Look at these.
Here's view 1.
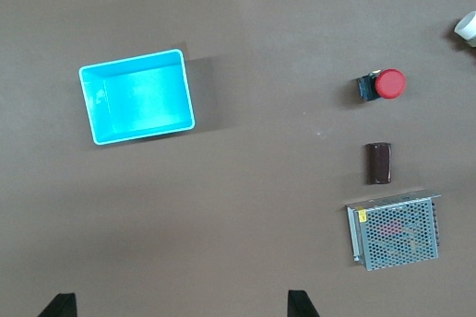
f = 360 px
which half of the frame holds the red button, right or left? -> right
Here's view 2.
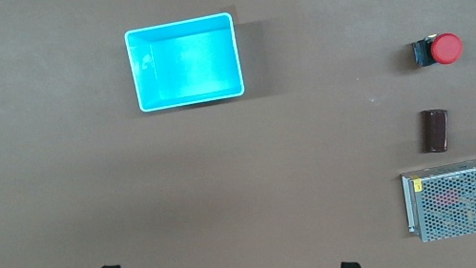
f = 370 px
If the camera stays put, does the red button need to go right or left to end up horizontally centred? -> left
